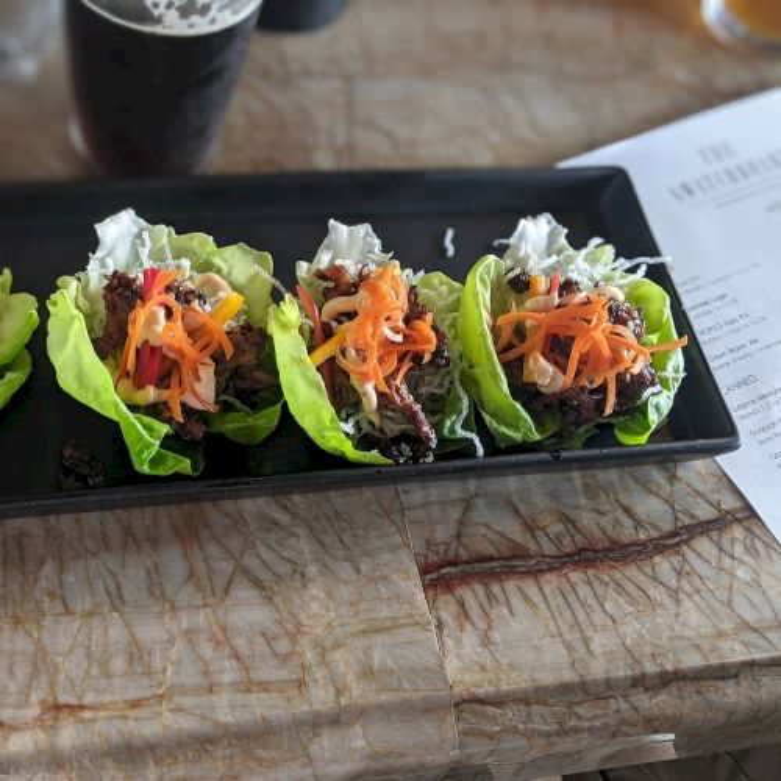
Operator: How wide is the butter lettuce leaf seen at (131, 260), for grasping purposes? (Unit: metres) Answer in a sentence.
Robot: My estimate is 0.102 m.
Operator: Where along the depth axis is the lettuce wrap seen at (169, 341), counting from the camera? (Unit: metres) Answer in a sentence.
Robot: It's 0.598 m away.
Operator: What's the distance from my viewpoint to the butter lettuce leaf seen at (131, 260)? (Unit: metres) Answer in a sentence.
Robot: That's 0.634 m.
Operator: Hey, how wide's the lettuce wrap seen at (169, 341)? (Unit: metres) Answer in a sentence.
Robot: My estimate is 0.098 m.
